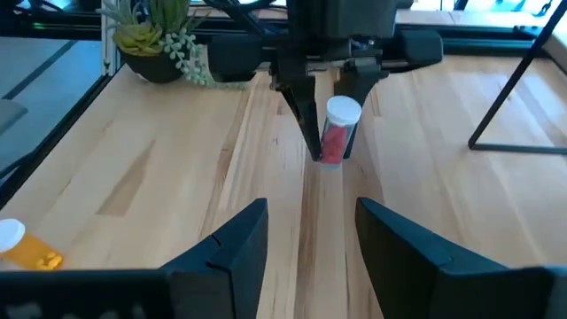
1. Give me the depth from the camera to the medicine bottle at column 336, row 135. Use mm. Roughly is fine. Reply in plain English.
The camera sees the medicine bottle at column 336, row 135 at a depth of 227 mm.
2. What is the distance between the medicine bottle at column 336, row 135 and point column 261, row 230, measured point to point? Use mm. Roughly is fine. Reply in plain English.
The straight-line distance between the medicine bottle at column 336, row 135 and point column 261, row 230 is 153 mm.
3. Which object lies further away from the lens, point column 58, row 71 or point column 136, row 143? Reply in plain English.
Of point column 58, row 71 and point column 136, row 143, the more remote from the camera is point column 58, row 71.
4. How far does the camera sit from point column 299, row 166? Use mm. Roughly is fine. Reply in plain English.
The distance from the camera to point column 299, row 166 is 338 mm.
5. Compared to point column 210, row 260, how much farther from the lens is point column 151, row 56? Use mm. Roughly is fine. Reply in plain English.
From the viewpoint, point column 151, row 56 is farther than point column 210, row 260 by approximately 331 mm.
